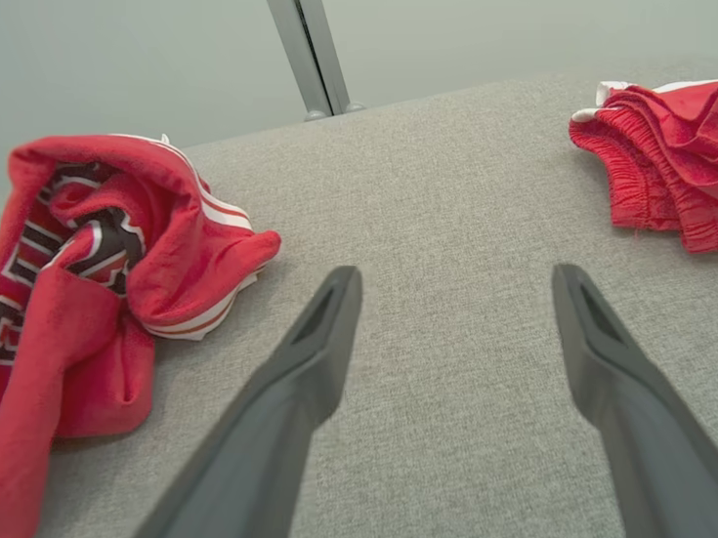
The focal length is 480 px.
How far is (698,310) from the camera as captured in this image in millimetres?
199

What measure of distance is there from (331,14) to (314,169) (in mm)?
457

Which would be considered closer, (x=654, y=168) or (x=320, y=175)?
(x=654, y=168)

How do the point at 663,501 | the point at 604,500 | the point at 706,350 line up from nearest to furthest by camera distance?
the point at 663,501 < the point at 604,500 < the point at 706,350

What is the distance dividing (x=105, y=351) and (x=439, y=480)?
15.2cm

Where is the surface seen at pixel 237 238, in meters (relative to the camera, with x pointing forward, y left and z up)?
(0.253, 0.060, 0.015)

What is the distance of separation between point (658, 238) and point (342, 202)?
7.55 inches

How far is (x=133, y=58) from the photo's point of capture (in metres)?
0.752

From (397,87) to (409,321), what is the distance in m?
0.630

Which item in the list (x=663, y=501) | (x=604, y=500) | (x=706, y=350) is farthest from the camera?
(x=706, y=350)

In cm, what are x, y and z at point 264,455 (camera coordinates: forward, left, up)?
(7.0, 1.3, -2.5)

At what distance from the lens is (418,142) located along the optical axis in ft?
1.192

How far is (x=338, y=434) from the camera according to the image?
20.7cm

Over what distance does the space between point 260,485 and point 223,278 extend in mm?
186

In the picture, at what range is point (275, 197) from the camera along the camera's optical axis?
345mm

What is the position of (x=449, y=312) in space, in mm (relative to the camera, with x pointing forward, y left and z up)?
(233, -44, -22)

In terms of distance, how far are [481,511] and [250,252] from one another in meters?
0.157

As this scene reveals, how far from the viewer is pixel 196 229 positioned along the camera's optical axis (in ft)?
0.747

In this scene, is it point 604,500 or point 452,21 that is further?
point 452,21

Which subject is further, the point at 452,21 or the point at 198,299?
the point at 452,21

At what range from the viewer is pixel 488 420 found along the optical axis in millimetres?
194

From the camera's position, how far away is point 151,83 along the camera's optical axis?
777 mm

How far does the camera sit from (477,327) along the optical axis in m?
0.224
